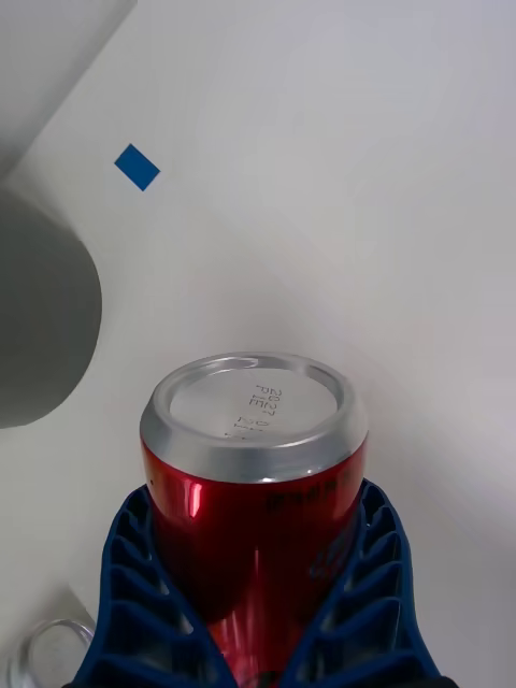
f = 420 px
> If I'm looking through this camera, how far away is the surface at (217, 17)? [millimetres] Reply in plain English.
Its depth is about 300 millimetres.
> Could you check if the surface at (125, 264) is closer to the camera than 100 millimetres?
No
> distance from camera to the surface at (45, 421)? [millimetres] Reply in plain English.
Depth: 293 millimetres.
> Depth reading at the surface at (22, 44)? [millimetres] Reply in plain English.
Looks like 300 millimetres.
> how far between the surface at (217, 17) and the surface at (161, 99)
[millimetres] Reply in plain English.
70 millimetres or so.
